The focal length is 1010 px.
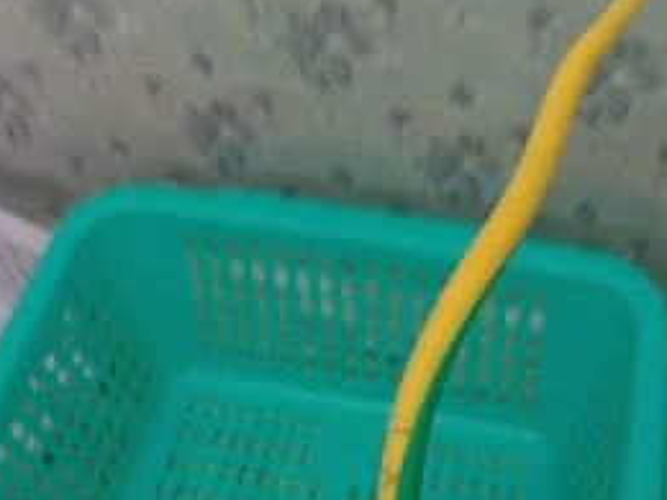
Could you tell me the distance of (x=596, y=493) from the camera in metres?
0.387

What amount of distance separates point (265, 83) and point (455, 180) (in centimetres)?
9.7

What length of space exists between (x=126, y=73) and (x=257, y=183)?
0.275 feet

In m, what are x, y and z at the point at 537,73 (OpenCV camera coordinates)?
(0.082, -0.071, 0.395)

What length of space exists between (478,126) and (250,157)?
0.388 ft

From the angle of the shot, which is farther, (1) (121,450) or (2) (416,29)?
(1) (121,450)

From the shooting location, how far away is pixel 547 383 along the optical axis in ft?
1.475

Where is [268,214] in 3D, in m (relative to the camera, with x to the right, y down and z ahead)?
(-0.028, -0.016, 0.437)

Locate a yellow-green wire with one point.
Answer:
(506, 232)

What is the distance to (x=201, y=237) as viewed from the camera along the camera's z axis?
45.2 cm

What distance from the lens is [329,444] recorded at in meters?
0.481

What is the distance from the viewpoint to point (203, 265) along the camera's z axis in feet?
1.518

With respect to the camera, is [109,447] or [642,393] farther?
[109,447]

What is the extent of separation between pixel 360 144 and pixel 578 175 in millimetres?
99

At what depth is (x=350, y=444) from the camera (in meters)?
0.480

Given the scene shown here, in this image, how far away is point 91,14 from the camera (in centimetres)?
43.6

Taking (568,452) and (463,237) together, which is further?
(568,452)

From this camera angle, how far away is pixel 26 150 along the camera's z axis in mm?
531
